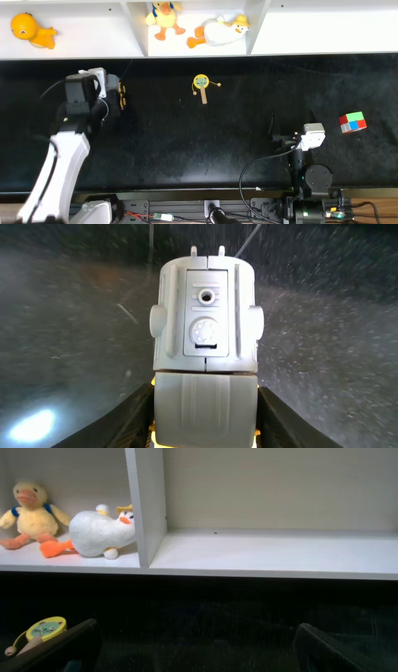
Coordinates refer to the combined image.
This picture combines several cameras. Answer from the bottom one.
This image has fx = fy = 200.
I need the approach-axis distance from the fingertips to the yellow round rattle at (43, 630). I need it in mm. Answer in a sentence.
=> The approach-axis offset between the TCP and the yellow round rattle at (43, 630) is 139 millimetres.
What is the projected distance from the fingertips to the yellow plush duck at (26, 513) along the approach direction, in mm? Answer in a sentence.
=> For the fingertips to be even with the yellow plush duck at (26, 513), the arm must advance 301 millimetres.
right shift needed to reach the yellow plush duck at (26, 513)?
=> No.
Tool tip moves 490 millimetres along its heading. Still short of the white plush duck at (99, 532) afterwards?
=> No.
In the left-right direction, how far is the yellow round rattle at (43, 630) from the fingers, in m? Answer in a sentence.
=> Seen from the wrist camera, the yellow round rattle at (43, 630) is offset from the fingertips by 0.234 metres left.
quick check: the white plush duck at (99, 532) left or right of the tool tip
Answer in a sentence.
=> Relative to the end effector, the white plush duck at (99, 532) falls on the left.
